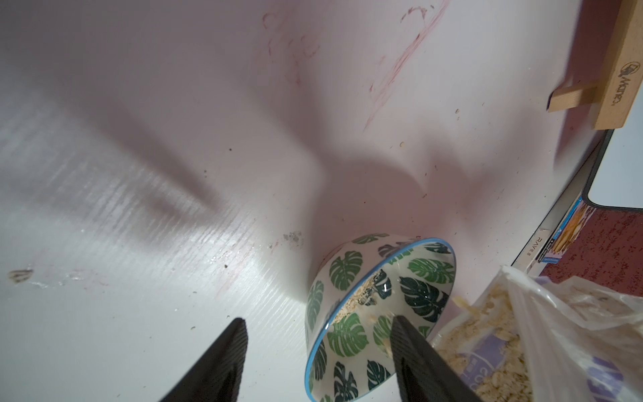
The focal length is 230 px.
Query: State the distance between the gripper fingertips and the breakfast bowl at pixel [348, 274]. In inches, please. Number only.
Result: 1.2
